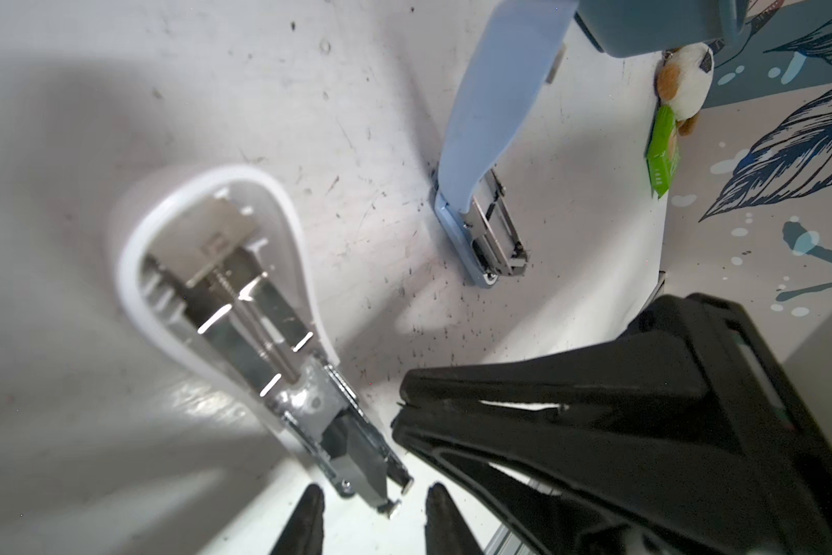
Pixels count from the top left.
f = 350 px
how far is the metal magazine seen at (352,455) in front of gripper along the direction its pointing 0.8 centimeters
left/right + up/down from the gripper axis to the metal magazine seen at (352,455) left 0.5 centimeters and up 0.8 centimeters
